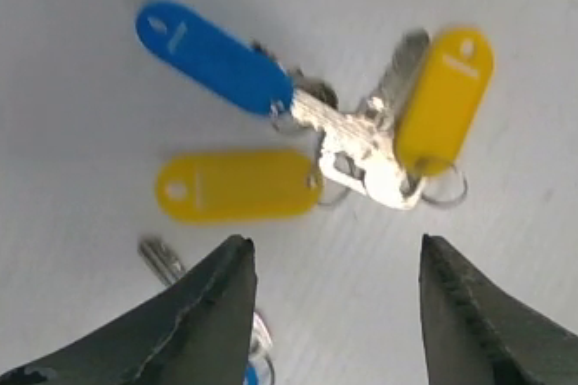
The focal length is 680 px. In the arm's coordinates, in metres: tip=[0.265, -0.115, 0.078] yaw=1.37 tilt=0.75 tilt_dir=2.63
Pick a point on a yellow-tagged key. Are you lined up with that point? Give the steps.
Yellow-tagged key: at (455, 73)
Spot straight below the gripper: (291, 198)
Error right in the picture: about 0.053 m
Error up in the picture: about 0.035 m
Picture right, in the arm's axes = (cos(yaw), sin(yaw)) = (cos(1.37), sin(1.37)) = (0.199, 0.980)
Picture up, in the arm's axes = (-sin(yaw), cos(yaw)) = (-0.980, 0.199)
Move = error right * picture right + error up * picture up = 0.053 * (0.199, 0.980) + 0.035 * (-0.980, 0.199) = (-0.024, 0.059) m
Target = tip + move = (0.265, -0.115) + (-0.024, 0.059) = (0.241, -0.056) m
Length of the move = sqrt((-0.024)^2 + 0.059^2) = 0.064 m
Lined up (within 0.02 m)? 0.064 >= 0.02, so no
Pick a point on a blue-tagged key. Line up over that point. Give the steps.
Blue-tagged key: at (174, 33)
Spot straight below the gripper: (291, 198)
Error right in the picture: about -0.032 m
Error up in the picture: about 0.047 m
Picture right, in the arm's axes = (cos(yaw), sin(yaw)) = (cos(1.37), sin(1.37)) = (0.199, 0.980)
Picture up, in the arm's axes = (-sin(yaw), cos(yaw)) = (-0.980, 0.199)
Move = error right * picture right + error up * picture up = -0.032 * (0.199, 0.980) + 0.047 * (-0.980, 0.199) = (-0.052, -0.022) m
Target = tip + move = (0.265, -0.115) + (-0.052, -0.022) = (0.213, -0.137) m
Length of the move = sqrt((-0.052)^2 + (-0.022)^2) = 0.056 m
Lined up before moving (within 0.02 m)? 0.056 >= 0.02, so no
